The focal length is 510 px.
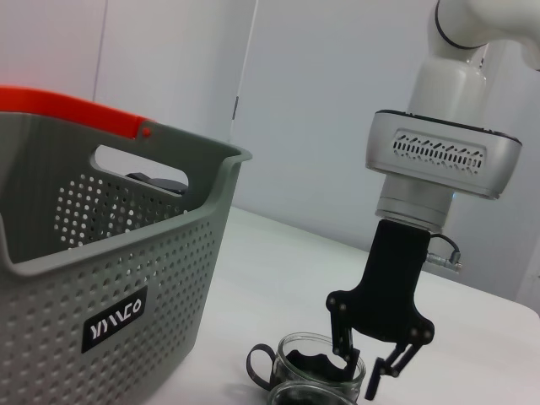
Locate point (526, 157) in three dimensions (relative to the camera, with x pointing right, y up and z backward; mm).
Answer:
(427, 79, -846)

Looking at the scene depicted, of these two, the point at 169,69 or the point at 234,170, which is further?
the point at 169,69

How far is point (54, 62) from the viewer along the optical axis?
0.545 m

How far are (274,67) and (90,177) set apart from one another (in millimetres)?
493

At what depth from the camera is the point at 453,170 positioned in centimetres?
36.5

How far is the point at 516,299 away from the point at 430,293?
0.222m

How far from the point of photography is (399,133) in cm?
38.0

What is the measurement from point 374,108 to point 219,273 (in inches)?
16.17

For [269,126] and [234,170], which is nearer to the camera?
[234,170]

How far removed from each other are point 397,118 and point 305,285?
1.186 ft

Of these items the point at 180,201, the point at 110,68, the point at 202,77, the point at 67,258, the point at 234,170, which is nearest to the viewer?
the point at 67,258

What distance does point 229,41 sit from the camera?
0.866 m

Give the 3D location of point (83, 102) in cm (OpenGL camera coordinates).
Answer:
(-18.2, 10.4, -52.0)

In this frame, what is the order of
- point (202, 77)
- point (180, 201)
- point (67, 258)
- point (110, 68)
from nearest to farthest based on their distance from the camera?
1. point (67, 258)
2. point (180, 201)
3. point (110, 68)
4. point (202, 77)

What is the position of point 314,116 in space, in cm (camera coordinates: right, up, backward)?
(8.9, 16.0, -91.5)

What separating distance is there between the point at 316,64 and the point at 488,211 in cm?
38.7

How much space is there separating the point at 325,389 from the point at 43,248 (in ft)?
1.067

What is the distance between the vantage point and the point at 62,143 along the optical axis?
52.6 cm

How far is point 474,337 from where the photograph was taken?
653 mm

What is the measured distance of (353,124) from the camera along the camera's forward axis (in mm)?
895

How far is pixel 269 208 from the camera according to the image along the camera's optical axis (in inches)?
38.50

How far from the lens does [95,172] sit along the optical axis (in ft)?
1.718
